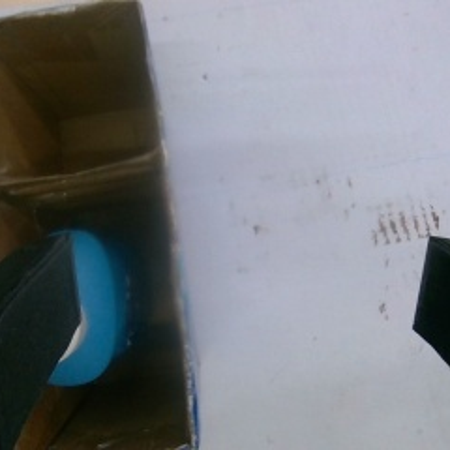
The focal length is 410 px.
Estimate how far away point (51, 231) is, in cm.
30.1
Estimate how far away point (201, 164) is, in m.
0.39
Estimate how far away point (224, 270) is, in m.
0.38
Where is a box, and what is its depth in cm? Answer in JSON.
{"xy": [60, 141], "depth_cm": 36.9}
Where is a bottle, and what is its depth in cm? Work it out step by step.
Pixel: (94, 310)
Endpoints: (84, 384), (104, 244)
Size in pixels = √((104 − 84)² + (384 − 244)²) = 141 px
Physical size ≈ 7.4 cm
Distance from the camera = focal length × physical size / size in pixels = 410 × 7.4 / 141 = 21.5 cm
